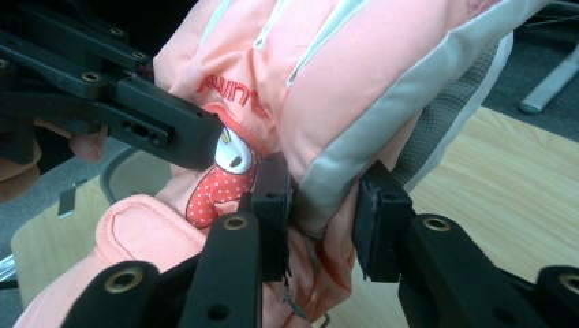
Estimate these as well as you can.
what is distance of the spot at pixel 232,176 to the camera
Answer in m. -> about 0.092 meters
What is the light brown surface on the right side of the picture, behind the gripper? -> It is a table top with a light wood look.
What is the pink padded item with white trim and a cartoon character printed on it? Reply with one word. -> Glove
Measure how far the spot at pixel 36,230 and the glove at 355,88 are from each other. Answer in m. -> about 0.516 meters
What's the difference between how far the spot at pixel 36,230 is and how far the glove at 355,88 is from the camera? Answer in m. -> about 0.340 meters
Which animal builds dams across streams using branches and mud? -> The beaver
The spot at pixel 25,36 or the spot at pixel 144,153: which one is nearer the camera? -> the spot at pixel 25,36
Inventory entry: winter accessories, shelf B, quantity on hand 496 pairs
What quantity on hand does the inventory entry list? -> The entry lists 496 pairs on hand.
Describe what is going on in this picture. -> Black gripper jaws are closing around part of a padded pink item with a cartoon character on it, with a light wood-look surface behind.
